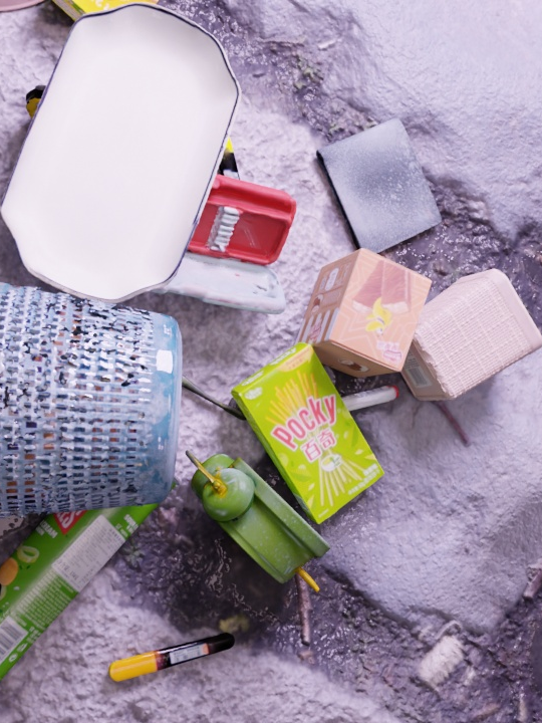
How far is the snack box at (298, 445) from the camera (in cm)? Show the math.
Opposite edges: (268, 364), (353, 500)
Real size: about 15.4 cm
Apparent size = sqrt((353 - 268)^2 + (500 - 364)^2) = 160 px
Focal length: about 920 px
Depth = focal length * real size / apparent size = 920 * 15.4 / 160 = 88.5 cm
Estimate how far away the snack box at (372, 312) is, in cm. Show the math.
Opposite edges: (381, 255), (341, 371)
Real size: about 11.7 cm
Apparent size = sqrt((381 - 341)^2 + (371 - 255)^2) = 123 px
Depth = focal length * real size / apparent size = 920 * 11.7 / 123 = 87.5 cm
